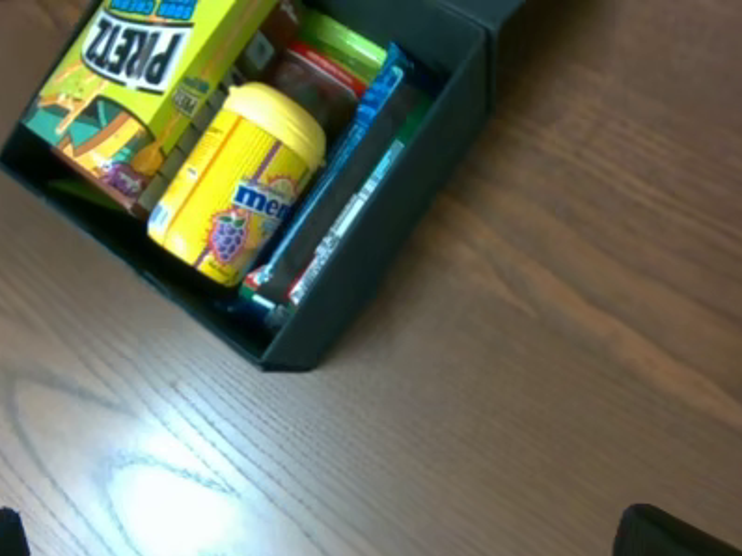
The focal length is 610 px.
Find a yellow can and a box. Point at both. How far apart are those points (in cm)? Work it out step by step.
Yellow can: pixel (232, 194), depth: about 28.7 cm
Box: pixel (448, 30), depth: about 28.0 cm
Difference across the image: about 12.6 cm
Depth difference = 28.7 - 28.0 = 0.7 cm
Distance = sqrt(difference across the image^2 + depth difference^2) = sqrt(12.6^2 + 0.7^2) = 12.6 cm
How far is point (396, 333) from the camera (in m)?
0.340
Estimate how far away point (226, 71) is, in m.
0.326
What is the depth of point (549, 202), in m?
0.323
